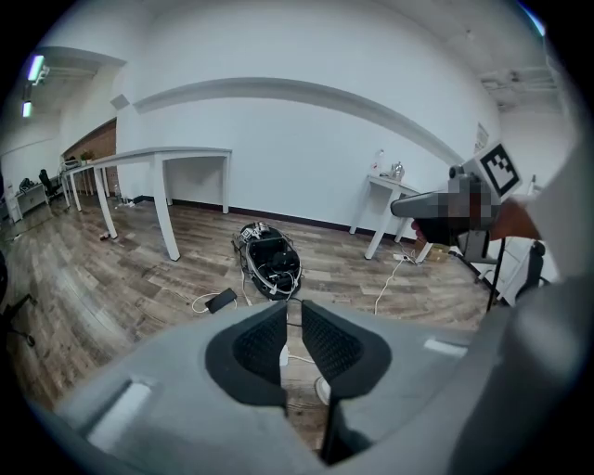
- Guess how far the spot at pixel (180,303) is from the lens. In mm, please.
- It's about 588 mm away.
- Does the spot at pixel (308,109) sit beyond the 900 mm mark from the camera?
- Yes
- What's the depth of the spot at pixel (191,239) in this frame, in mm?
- Looks like 1072 mm.
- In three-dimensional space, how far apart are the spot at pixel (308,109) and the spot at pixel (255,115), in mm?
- They're about 537 mm apart.
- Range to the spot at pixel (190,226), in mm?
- Its depth is about 1237 mm.
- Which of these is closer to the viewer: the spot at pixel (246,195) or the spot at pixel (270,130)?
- The spot at pixel (270,130) is the nearer one.
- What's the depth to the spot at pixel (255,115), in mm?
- Close to 1144 mm.
